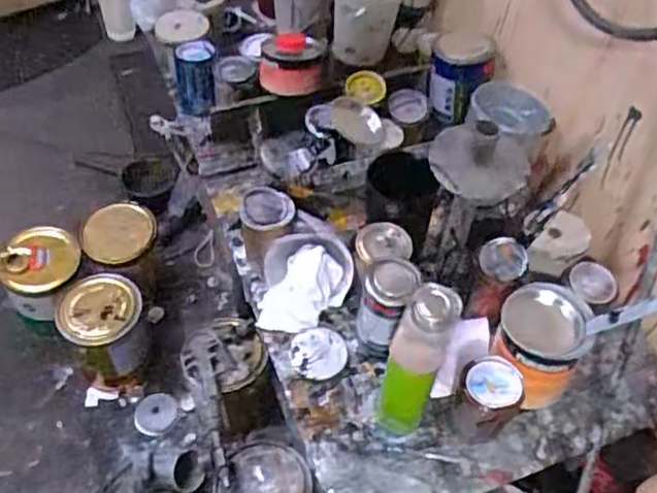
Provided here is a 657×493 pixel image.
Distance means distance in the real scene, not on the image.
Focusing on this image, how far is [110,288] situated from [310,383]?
2.128ft

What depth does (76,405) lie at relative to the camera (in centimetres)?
148.5

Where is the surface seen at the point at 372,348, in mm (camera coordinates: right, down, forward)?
(60, 138, 932)

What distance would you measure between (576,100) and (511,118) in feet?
0.307

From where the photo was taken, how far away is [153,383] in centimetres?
148.1

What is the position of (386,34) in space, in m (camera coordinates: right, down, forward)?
(0.098, -0.358, 1.163)

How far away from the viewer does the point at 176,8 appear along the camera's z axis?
50.77 inches

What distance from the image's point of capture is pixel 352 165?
1.046 m

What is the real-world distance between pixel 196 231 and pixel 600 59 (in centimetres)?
109.4

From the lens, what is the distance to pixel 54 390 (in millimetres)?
1483

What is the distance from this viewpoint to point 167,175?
184.0 centimetres

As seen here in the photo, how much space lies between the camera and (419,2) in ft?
4.191

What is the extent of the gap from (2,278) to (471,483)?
3.522 ft

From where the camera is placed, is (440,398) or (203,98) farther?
(203,98)

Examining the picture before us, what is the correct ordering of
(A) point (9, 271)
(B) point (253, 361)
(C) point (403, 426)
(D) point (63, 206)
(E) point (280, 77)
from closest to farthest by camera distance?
(C) point (403, 426) < (E) point (280, 77) < (B) point (253, 361) < (A) point (9, 271) < (D) point (63, 206)

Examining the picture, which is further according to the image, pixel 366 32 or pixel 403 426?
pixel 366 32

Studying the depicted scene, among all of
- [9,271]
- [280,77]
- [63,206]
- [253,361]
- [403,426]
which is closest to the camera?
[403,426]

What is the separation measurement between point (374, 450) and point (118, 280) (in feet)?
2.500

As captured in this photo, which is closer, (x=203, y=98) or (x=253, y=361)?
(x=203, y=98)

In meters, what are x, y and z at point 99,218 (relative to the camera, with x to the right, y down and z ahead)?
(-0.486, -0.060, 1.463)

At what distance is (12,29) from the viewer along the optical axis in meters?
2.615

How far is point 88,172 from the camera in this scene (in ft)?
6.468

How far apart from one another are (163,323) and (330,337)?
79.1 centimetres
